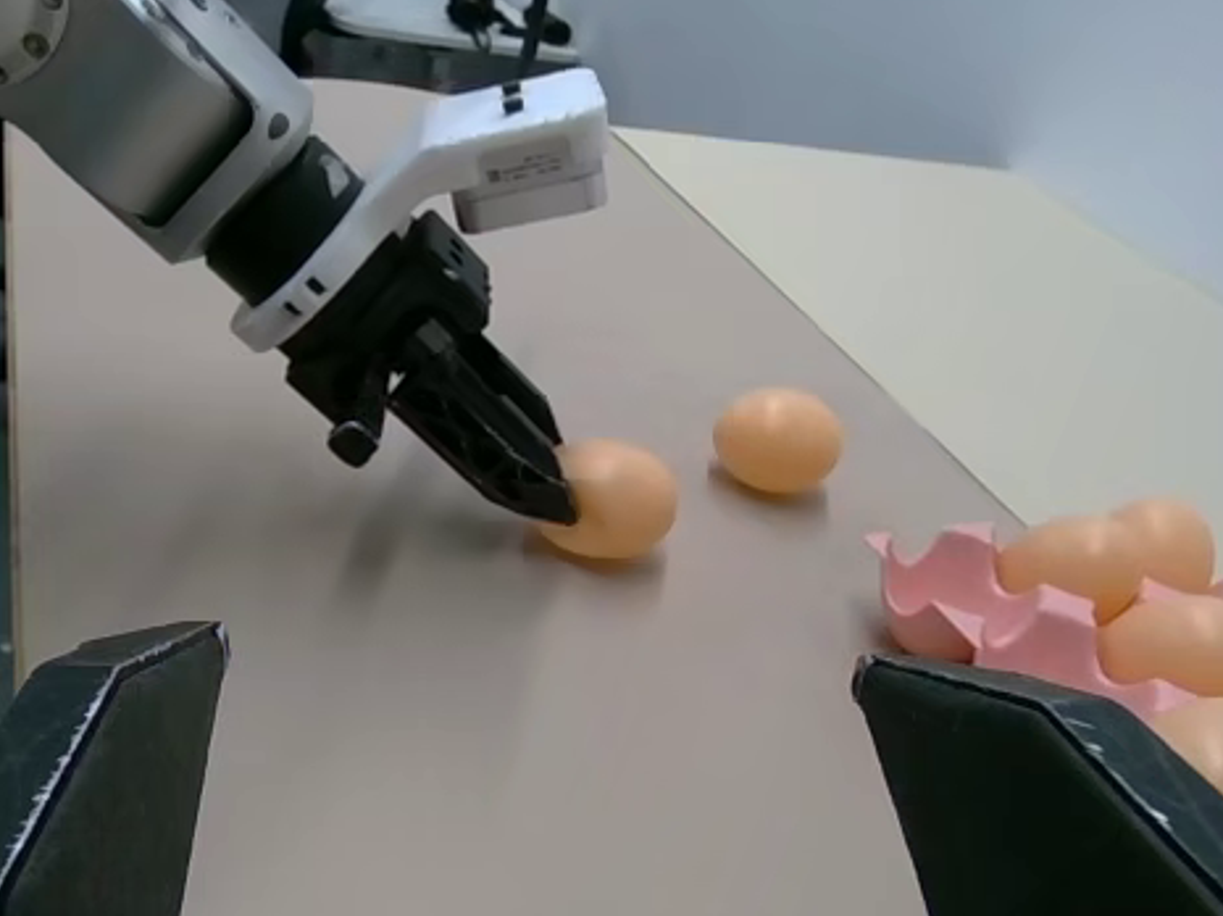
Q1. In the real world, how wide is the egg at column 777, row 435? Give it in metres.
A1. Something like 0.048 metres.

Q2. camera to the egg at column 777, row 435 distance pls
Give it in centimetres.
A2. The egg at column 777, row 435 sits about 38.6 centimetres away.

